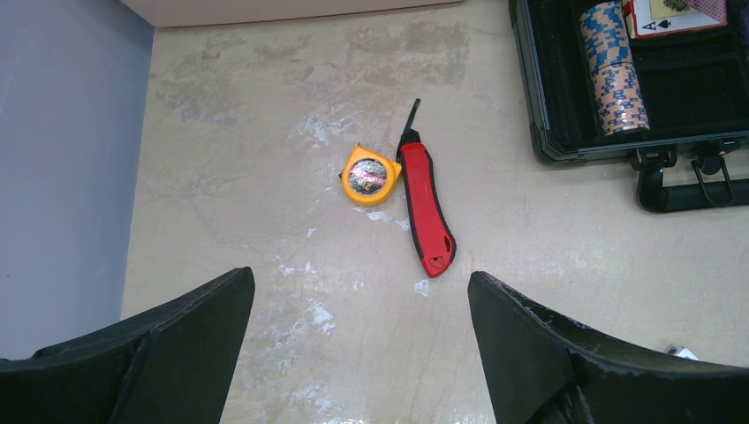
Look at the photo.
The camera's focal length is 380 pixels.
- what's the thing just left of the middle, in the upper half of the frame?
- a yellow tape measure
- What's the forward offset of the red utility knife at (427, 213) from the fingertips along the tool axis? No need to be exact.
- Roughly 18 cm
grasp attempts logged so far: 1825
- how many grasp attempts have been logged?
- 1825 grasp attempts have been logged so far.
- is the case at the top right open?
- Yes, it's open
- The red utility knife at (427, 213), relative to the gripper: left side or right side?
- Right
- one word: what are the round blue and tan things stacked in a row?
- chips
